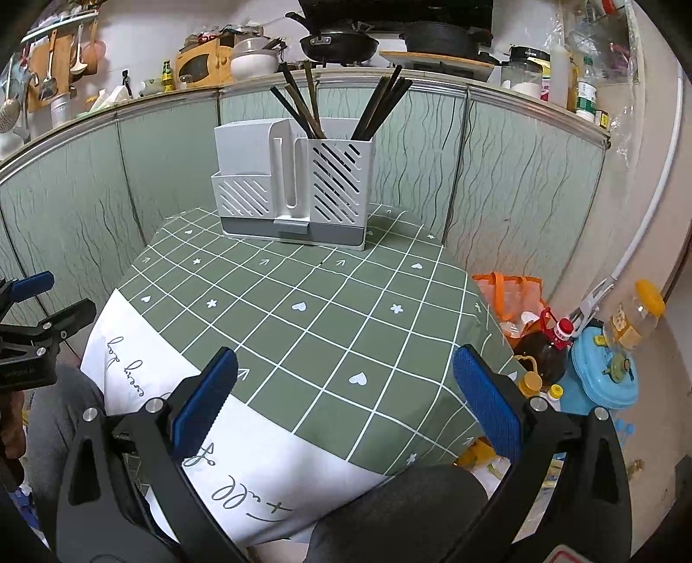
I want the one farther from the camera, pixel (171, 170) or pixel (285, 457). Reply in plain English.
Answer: Pixel (171, 170) is more distant.
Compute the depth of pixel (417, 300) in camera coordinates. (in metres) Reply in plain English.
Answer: Looks like 0.310 meters.
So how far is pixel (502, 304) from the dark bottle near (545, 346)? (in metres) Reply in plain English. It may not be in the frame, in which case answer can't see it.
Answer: About 0.178 meters.
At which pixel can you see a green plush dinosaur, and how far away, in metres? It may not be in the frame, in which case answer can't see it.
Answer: can't see it
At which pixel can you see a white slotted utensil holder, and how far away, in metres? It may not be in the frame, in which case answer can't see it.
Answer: (294, 186), 0.348 meters
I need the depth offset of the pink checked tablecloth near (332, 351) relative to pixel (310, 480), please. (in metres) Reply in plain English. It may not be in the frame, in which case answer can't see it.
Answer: can't see it
